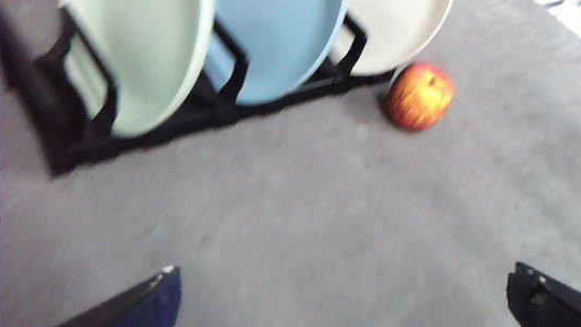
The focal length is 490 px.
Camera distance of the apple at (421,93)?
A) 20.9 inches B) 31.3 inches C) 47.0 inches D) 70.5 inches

A) 20.9 inches

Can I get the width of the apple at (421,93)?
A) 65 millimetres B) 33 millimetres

A) 65 millimetres

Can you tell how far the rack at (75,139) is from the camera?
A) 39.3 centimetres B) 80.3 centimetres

A) 39.3 centimetres

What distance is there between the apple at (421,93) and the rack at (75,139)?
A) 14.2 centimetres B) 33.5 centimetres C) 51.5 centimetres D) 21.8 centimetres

B) 33.5 centimetres

